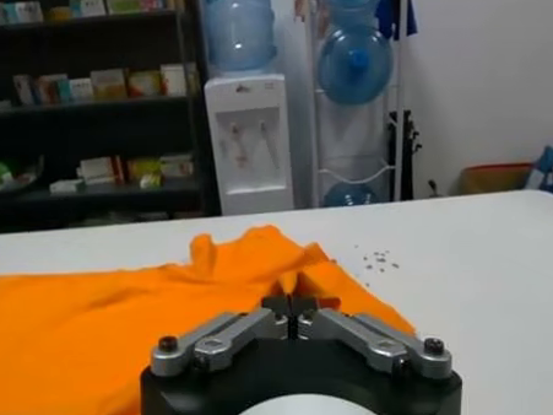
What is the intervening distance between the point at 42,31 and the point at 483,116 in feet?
6.465

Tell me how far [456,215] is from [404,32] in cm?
107.2

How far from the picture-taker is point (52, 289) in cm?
45.9

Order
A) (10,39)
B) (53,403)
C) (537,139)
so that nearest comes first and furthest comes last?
(53,403) < (10,39) < (537,139)

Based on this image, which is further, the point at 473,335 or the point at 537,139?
the point at 537,139

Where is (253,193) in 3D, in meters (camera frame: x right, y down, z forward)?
(-0.095, -0.057, 1.621)

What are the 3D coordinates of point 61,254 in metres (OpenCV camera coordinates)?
(-0.293, 0.064, 0.540)

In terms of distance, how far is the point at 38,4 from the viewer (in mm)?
1549

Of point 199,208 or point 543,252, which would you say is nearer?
point 543,252

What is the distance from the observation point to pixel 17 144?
1891 mm

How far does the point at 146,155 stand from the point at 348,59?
1.063 m

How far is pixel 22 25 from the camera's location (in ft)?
4.953

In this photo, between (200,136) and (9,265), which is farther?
(200,136)

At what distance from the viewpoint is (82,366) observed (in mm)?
345

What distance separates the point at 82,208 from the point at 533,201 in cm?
192.0

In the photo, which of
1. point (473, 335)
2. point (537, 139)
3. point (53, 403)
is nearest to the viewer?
point (53, 403)

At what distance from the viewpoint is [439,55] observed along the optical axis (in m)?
1.762

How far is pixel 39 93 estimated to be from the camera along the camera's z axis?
1.763m

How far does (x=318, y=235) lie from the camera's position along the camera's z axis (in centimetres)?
53.2

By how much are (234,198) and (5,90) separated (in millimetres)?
1218

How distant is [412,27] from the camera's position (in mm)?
1419

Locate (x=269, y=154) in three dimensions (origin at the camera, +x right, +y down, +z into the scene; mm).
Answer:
(-30, -208, 1575)

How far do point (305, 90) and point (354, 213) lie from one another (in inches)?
51.51
